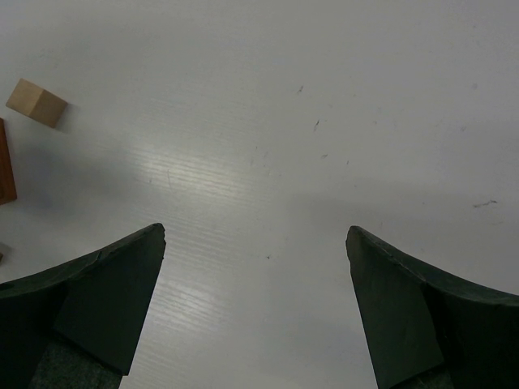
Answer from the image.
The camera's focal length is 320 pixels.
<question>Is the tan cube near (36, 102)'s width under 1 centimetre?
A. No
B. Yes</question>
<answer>A. No</answer>
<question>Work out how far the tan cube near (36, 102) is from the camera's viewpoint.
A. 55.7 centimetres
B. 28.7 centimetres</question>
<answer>B. 28.7 centimetres</answer>
